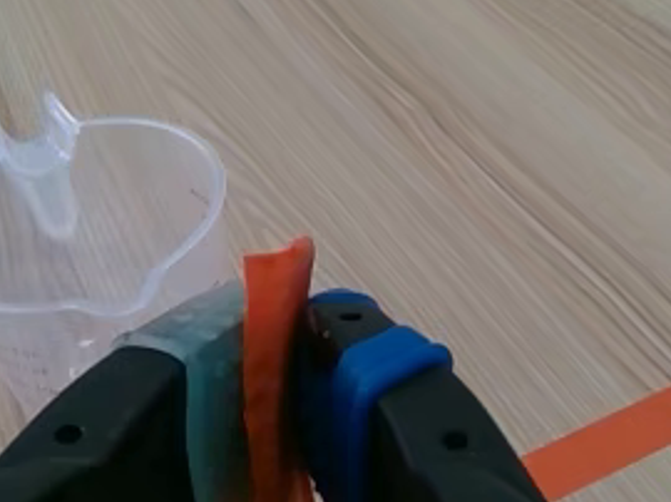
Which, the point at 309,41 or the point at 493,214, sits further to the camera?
the point at 309,41

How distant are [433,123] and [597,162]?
0.263 feet

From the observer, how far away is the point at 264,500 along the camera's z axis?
11.6 cm

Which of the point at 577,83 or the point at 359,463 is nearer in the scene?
the point at 359,463

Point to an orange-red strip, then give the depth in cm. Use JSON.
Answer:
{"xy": [287, 460], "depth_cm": 11.6}

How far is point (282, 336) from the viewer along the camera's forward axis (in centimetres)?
11.3

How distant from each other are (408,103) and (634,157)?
0.11 meters

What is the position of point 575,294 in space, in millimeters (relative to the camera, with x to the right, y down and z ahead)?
(91, 17, 367)

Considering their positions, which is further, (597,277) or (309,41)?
(309,41)

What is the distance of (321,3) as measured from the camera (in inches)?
21.84

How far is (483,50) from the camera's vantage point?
501 mm

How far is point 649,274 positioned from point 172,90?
25.8 centimetres

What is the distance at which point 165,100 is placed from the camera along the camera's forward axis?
49.4 cm

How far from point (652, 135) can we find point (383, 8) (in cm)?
17.8

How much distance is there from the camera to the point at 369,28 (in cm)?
52.9

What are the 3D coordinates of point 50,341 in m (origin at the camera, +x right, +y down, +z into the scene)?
(-0.081, 0.026, 0.282)

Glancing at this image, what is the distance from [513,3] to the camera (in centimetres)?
53.5

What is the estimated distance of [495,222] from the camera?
40.3 cm
